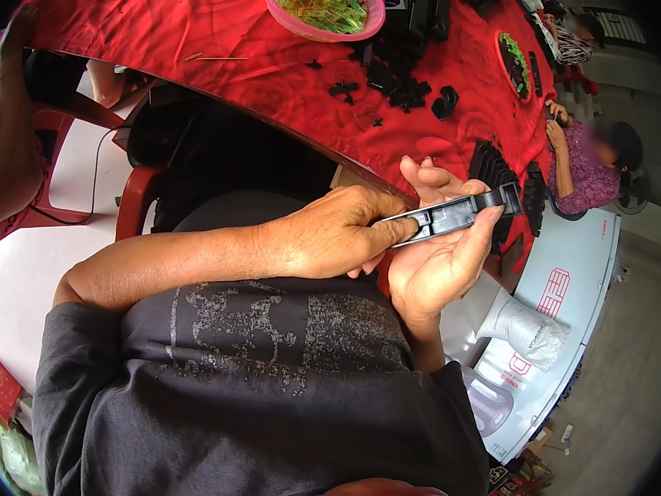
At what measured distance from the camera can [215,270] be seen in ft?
0.56

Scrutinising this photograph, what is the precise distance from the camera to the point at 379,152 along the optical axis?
340mm

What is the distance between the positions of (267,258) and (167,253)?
8.2 cm

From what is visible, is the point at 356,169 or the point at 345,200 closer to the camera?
the point at 345,200

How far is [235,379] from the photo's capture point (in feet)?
0.40

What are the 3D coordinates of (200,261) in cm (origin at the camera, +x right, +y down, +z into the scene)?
(-9.4, 1.0, 16.8)

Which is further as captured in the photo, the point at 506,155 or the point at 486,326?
the point at 486,326

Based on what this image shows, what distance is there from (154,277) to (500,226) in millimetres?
642

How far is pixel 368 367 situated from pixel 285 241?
0.384 ft

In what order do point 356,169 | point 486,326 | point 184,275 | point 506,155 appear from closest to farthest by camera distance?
point 184,275 → point 356,169 → point 506,155 → point 486,326

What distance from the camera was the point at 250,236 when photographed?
6.87 inches

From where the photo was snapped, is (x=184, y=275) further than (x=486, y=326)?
No

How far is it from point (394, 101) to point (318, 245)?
11.41 inches

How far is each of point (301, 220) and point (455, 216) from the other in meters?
0.13

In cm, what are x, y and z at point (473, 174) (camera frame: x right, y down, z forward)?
(28.0, -14.4, 42.8)

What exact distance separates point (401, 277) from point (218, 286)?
15.6 cm

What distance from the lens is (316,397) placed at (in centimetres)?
13.7

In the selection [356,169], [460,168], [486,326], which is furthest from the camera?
[486,326]

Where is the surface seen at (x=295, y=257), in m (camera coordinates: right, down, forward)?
(-0.024, 0.007, 0.172)

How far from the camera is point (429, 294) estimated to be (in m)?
0.19

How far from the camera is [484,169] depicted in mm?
416

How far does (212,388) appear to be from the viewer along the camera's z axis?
11.3 cm

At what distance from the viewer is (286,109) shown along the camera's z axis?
0.891 feet
